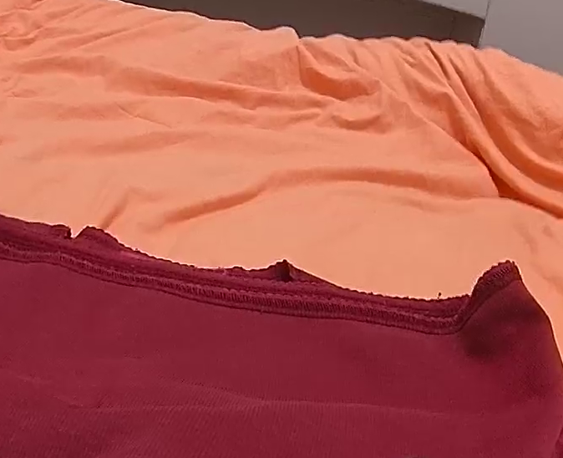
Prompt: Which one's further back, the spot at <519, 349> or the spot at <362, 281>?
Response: the spot at <362, 281>

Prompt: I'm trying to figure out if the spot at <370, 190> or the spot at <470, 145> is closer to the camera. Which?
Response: the spot at <370, 190>

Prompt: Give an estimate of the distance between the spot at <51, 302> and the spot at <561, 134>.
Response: 69.2 centimetres

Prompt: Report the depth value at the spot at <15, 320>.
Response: 25.6 centimetres

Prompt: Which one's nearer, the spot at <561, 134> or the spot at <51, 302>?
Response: the spot at <51, 302>

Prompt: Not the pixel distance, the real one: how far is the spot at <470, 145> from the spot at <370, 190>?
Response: 25.9 centimetres

